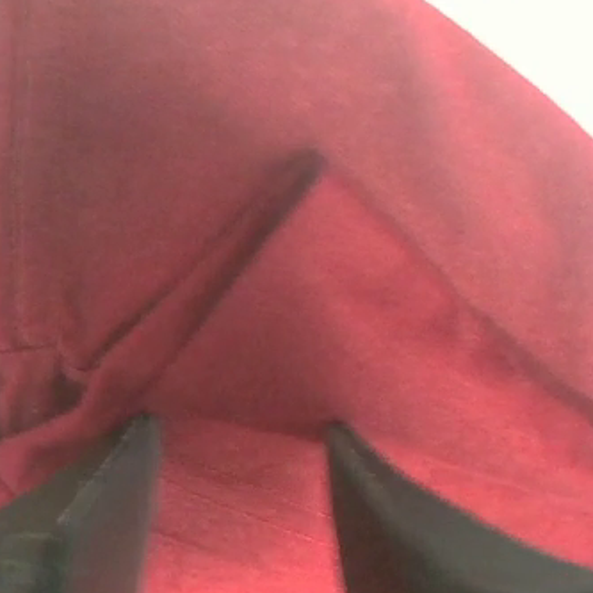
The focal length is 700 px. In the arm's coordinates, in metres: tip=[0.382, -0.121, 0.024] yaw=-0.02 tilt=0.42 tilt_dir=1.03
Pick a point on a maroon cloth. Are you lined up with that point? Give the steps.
Maroon cloth: pixel (177, 168)
Spot straight below the gripper: (234, 436)
Error right in the image: about -0.010 m
Error up in the image: about 0.059 m
Image right, in the arm's axes = (cos(yaw), sin(yaw)) = (cos(-0.02), sin(-0.02)) = (1.000, -0.020)
Image up, in the arm's axes = (-sin(yaw), cos(yaw)) = (0.020, 1.000)
Move = error right * image right + error up * image up = -0.010 * (1.000, -0.020) + 0.059 * (0.020, 1.000) = (-0.009, 0.059) m
Target = tip + move = (0.382, -0.121) + (-0.009, 0.059) = (0.373, -0.062) m
Length of the move = sqrt((-0.009)^2 + 0.059^2) = 0.060 m
Lined up (within 0.02 m)? 0.060 >= 0.02, so no
